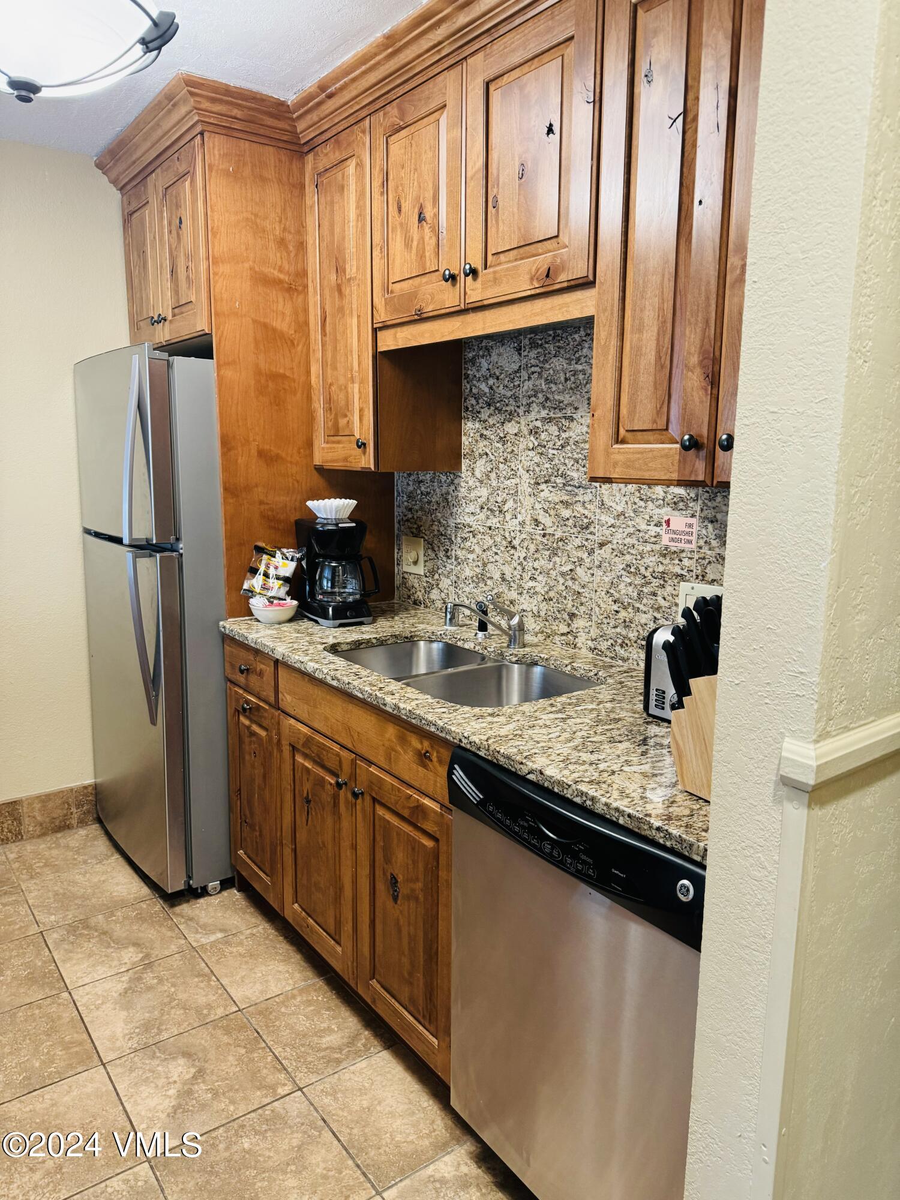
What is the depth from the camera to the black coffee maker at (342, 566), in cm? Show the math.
Edge pixels: (338, 519), (338, 627)
True size across the line of sight ≈ 33.9 cm
Size in pixels = 627 − 519 = 108 px
Focal length ≈ 840 px
Distance from the camera = focal length × true size ÷ size in pixels = 840 × 33.9 ÷ 108 = 263.7 cm
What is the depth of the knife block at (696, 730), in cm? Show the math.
Edge pixels: (697, 677), (690, 793)
True size across the line of sight ≈ 17.9 cm
Size in pixels = √((697 − 690)² + (793 − 677)²) = 116 px
Distance from the camera = focal length × true size ÷ size in pixels = 840 × 17.9 ÷ 116 = 129.6 cm
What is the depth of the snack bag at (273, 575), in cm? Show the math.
Edge pixels: (262, 544), (250, 596)
True size across the line of sight ≈ 17.0 cm
Size in pixels = √((262 − 250)² + (596 − 544)²) = 53 px
Distance from the camera = focal length × true size ÷ size in pixels = 840 × 17.0 ÷ 53 = 269.4 cm
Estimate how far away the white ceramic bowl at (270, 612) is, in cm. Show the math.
Edge pixels: (248, 602), (297, 608)
True size across the line of sight ≈ 15.5 cm
Size in pixels = √((297 − 248)² + (608 − 602)²) = 49 px
Distance from the camera = focal length × true size ÷ size in pixels = 840 × 15.5 ÷ 49 = 265.7 cm
